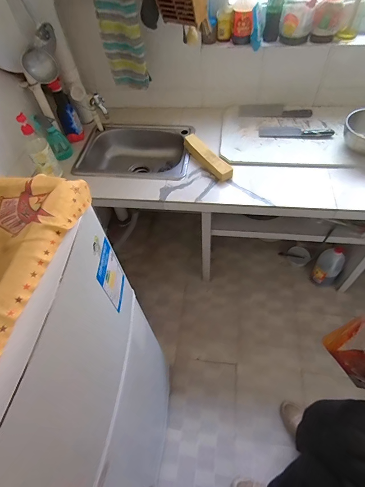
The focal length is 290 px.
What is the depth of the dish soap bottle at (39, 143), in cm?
102.7
